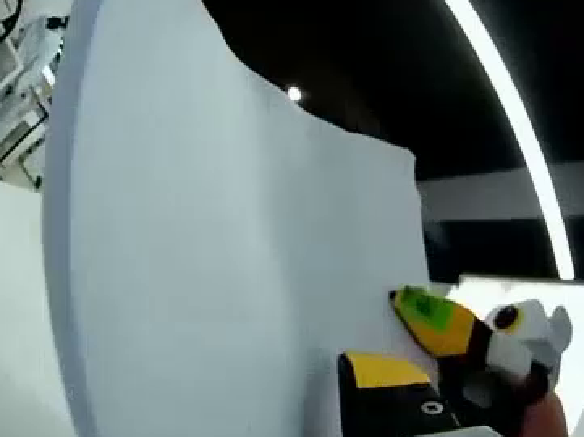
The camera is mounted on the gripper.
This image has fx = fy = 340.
Q: depth from camera for pixel 183,219
A: 7.7 cm
Q: What's the range from the camera to pixel 248,313?
A: 9.7 cm
Q: Estimate the distance between the camera and pixel 418,424.
A: 7.1 cm
Q: whats closer to the camera pixel 460,62 or pixel 162,149
A: pixel 162,149
Q: Let me know the depth of pixel 518,5.
A: 136.6 cm
Q: distance from camera to pixel 170,259?
A: 7.1 cm
